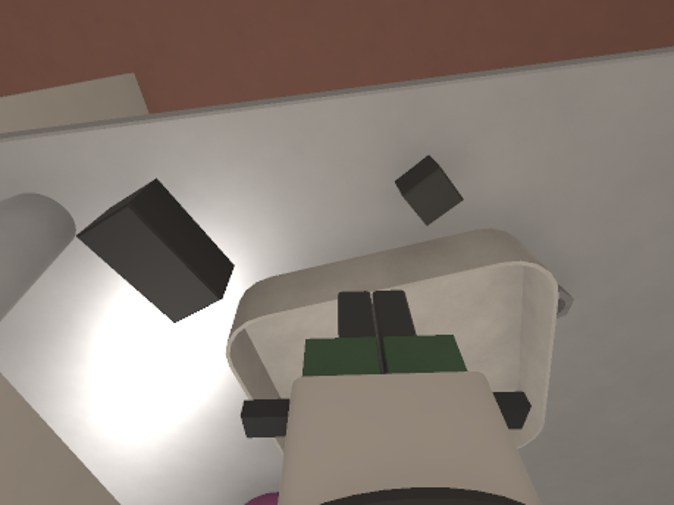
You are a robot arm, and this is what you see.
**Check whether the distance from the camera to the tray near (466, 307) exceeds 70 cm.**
no

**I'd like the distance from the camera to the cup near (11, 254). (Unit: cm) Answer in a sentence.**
The photo places the cup near (11, 254) at a depth of 20.6 cm.

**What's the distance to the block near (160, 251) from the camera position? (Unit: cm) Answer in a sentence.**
The block near (160, 251) appears at a camera distance of 23.0 cm.

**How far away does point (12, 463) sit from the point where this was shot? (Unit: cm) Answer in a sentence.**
Point (12, 463) sits 48.2 cm from the camera.

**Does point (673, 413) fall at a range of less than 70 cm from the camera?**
yes

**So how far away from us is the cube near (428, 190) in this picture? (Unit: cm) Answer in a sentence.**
In camera coordinates, the cube near (428, 190) has a depth of 23.2 cm.

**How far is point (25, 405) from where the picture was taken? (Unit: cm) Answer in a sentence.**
By my estimate, point (25, 405) is 50.9 cm from the camera.

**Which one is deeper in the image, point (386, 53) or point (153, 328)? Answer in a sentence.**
As for point (153, 328) and point (386, 53), the farther away is point (386, 53).

